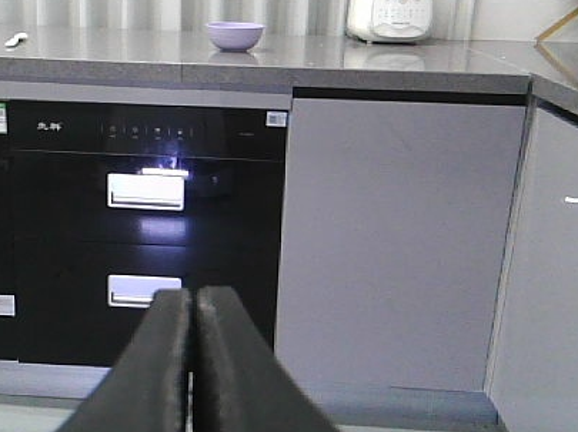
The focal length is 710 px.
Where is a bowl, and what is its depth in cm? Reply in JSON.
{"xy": [233, 36], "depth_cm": 155.5}
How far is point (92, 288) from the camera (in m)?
1.585
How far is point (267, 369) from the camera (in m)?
0.092
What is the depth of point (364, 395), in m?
1.626
